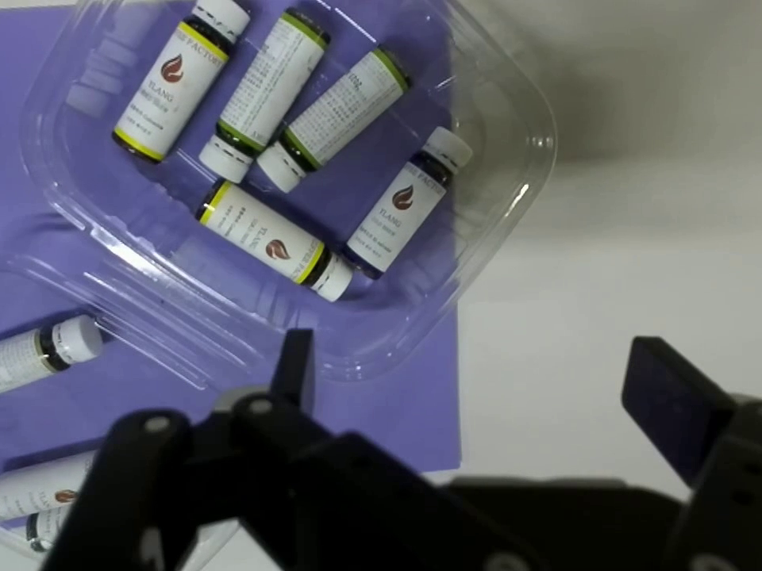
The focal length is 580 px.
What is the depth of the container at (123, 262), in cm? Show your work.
Physical size ≈ 21.2 cm
Opposite edges: (23, 159), (396, 364)
Size in pixels = √((396 - 23)² + (364 - 159)²) = 426 px
Distance from the camera = focal length · physical size / size in pixels = 580 · 21.2 / 426 = 28.9 cm
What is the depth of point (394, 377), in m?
0.33
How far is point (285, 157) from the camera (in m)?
0.27
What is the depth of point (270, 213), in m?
0.28
